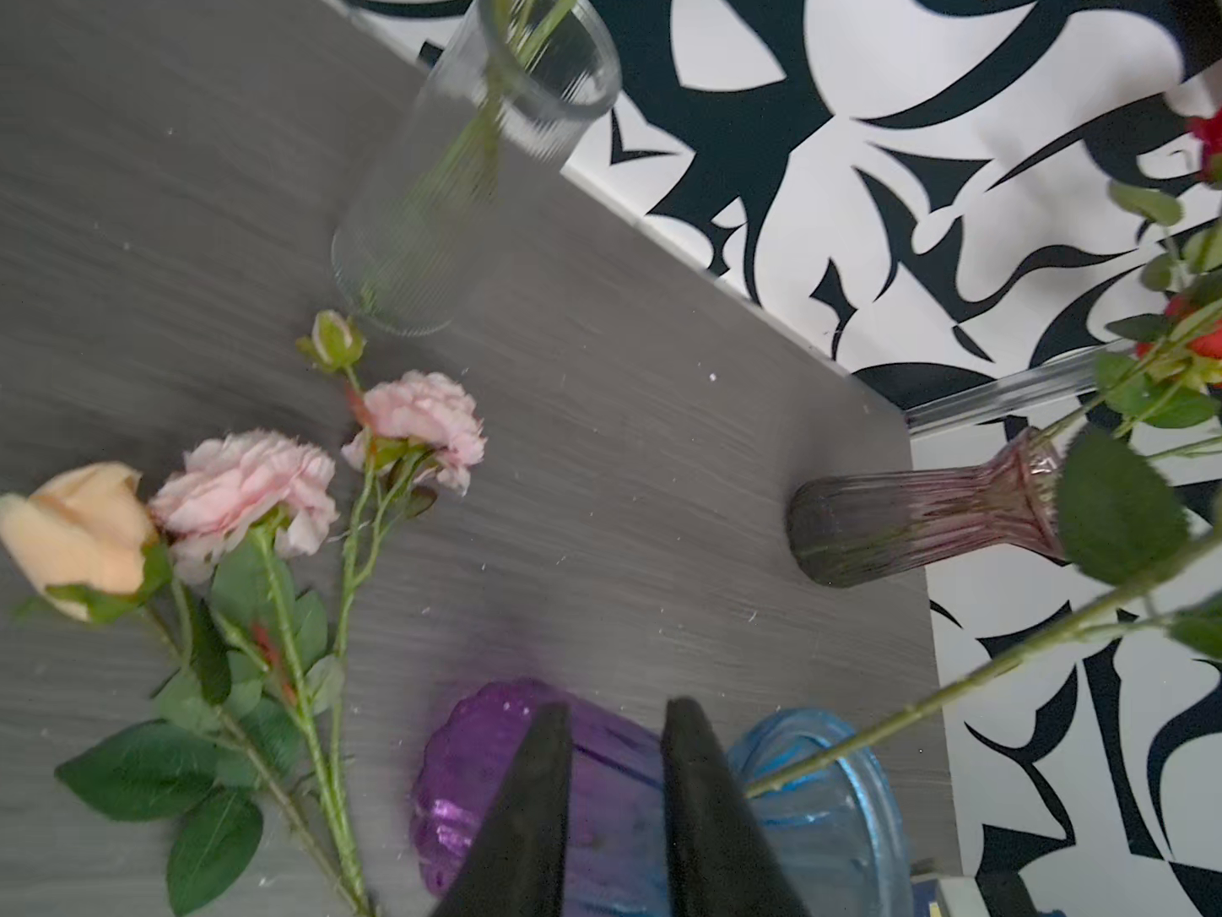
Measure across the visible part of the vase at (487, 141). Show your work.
Physical size ~ 19.5 cm
Opposite edges: (381, 327), (554, 27)
Size in pixels = sqrt((554 - 381)**2 + (327 - 27)**2) = 346 px
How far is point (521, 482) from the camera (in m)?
0.398
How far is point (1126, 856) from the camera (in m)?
0.547
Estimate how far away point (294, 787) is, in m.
0.271
